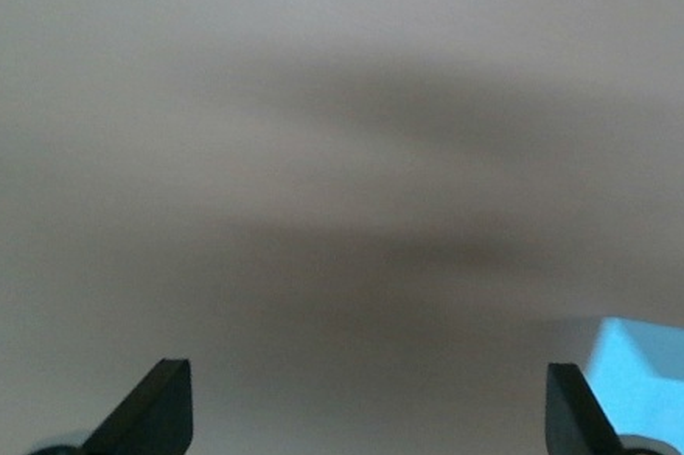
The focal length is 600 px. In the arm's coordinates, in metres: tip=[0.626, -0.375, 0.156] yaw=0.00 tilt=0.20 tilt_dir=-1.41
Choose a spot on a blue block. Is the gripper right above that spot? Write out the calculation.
Blue block: pixel (669, 384)
Where the gripper would land: (379, 179)
Error right in the image ≈ 0.137 m
Error up in the image ≈ -0.086 m
Image right, in the arm's axes = (cos(yaw), sin(yaw)) = (cos(0.00), sin(0.00)) = (1.000, 0.000)
Image up, in the arm's axes = (-sin(yaw), cos(yaw)) = (0.000, 1.000)
Move = error right × image right + error up × image up = 0.137 × (1.000, 0.000) + (-0.086) × (0.000, 1.000) = (0.137, -0.086) m
New position = tip + move = (0.626, -0.375) + (0.137, -0.086) = (0.763, -0.461) m
Distance to move = √(0.137² + (-0.086)²) = 0.162 m
Lined up (within 0.02 m)? 0.162 ≥ 0.02, so no
